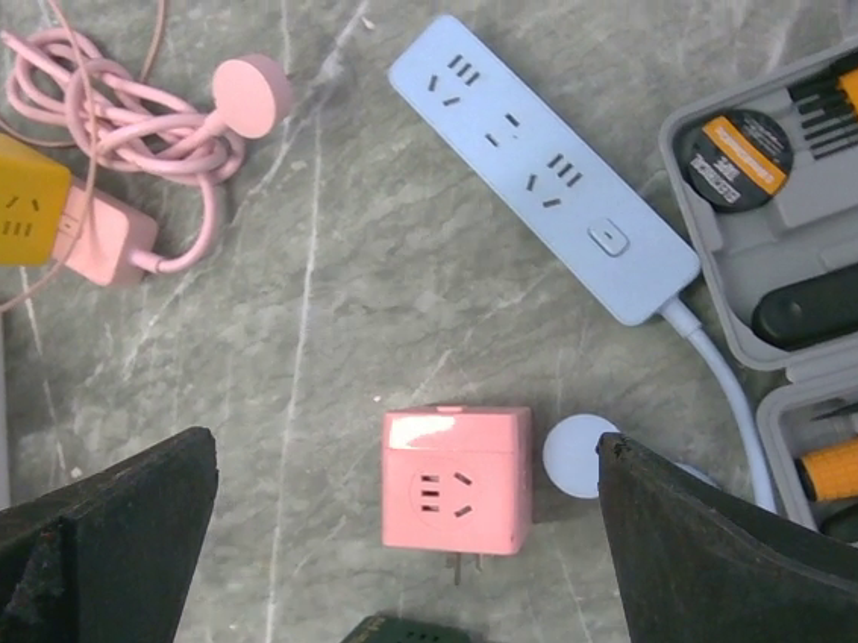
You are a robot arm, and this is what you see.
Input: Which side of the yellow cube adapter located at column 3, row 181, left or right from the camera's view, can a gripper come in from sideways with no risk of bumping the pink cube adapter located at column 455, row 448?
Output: left
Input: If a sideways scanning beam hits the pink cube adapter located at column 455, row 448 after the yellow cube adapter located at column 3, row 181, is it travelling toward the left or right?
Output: right
